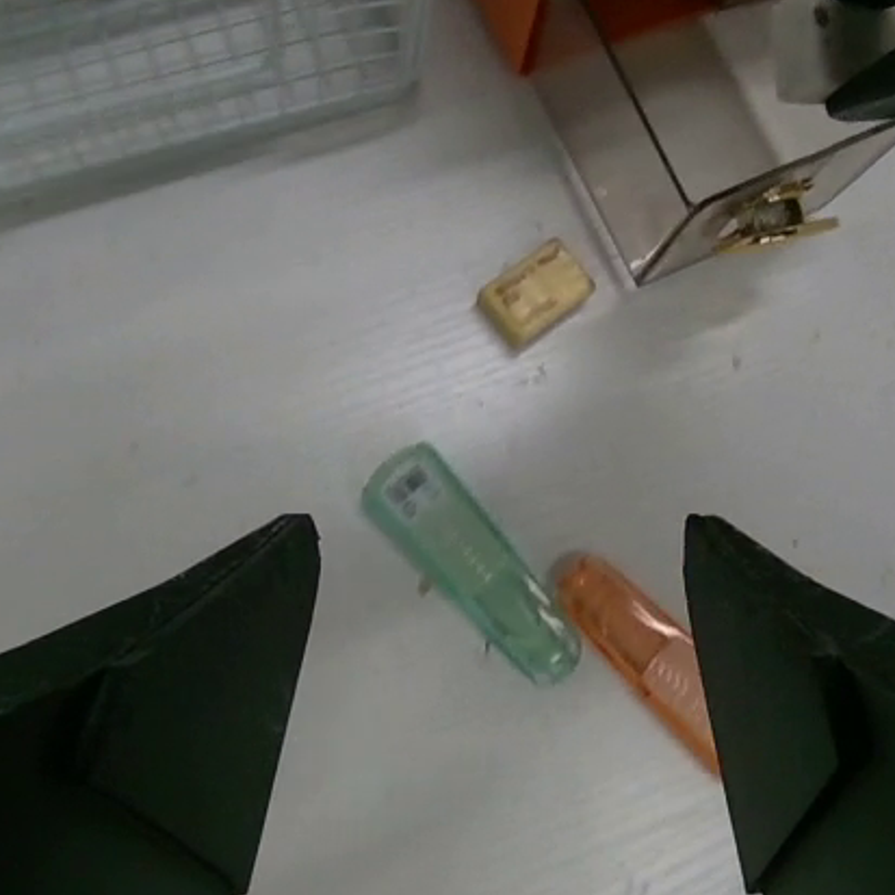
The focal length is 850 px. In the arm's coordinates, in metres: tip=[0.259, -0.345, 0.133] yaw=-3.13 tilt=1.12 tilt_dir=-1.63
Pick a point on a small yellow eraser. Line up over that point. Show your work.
Small yellow eraser: pixel (547, 287)
Spot straight below the gripper: (451, 574)
Offset right in the picture ~ 0.029 m
Offset up in the picture ~ 0.091 m
Picture right, in the arm's axes = (cos(yaw), sin(yaw)) = (cos(-3.13), sin(-3.13)) = (-1.000, -0.012)
Picture up, in the arm's axes = (-sin(yaw), cos(yaw)) = (0.012, -1.000)
Move = offset right * picture right + offset up * picture up = 0.029 * (-1.000, -0.012) + 0.091 * (0.012, -1.000) = (-0.028, -0.091) m
Target = tip + move = (0.259, -0.345) + (-0.028, -0.091) = (0.231, -0.436) m
Distance to move = sqrt((-0.028)**2 + (-0.091)**2) = 0.095 m
Lined up to begin with (within 0.02 m)? 0.095 >= 0.02, so no
